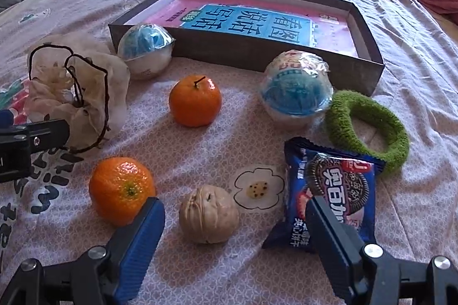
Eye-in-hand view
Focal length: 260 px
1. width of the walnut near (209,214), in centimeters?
~3.2 cm
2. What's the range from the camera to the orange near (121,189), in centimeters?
~12.4 cm
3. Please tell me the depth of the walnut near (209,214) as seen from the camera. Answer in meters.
~0.122 m
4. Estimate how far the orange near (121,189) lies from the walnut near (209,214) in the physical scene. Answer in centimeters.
~4.9 cm
